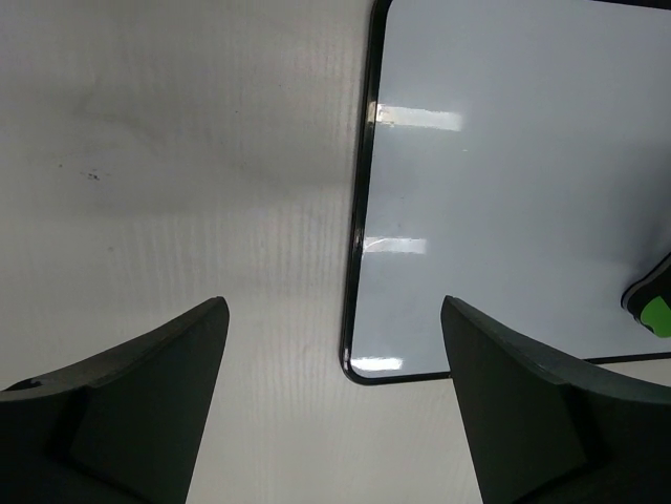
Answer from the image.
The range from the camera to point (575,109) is 0.198 m.
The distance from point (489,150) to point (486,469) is 0.146 m.
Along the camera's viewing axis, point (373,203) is 0.199 m out.
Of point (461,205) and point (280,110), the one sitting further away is point (461,205).
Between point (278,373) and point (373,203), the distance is 0.110 m.
